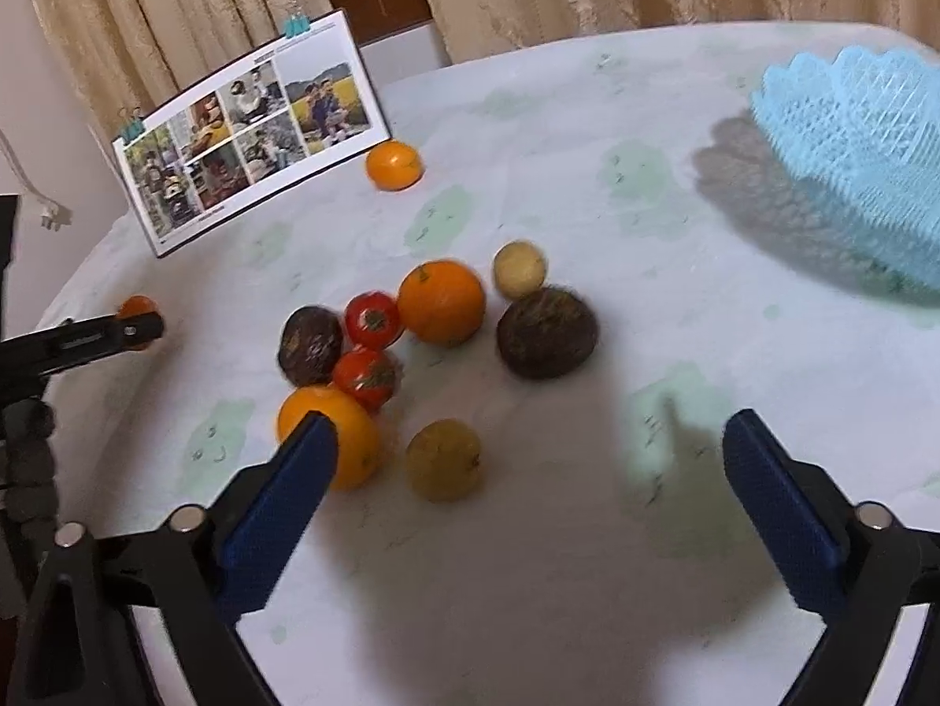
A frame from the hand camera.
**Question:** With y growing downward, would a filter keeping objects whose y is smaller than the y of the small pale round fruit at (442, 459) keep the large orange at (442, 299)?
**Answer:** yes

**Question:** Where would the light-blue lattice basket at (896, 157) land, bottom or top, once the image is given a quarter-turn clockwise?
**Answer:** bottom

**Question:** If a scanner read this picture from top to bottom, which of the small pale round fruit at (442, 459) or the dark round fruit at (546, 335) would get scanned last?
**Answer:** the small pale round fruit

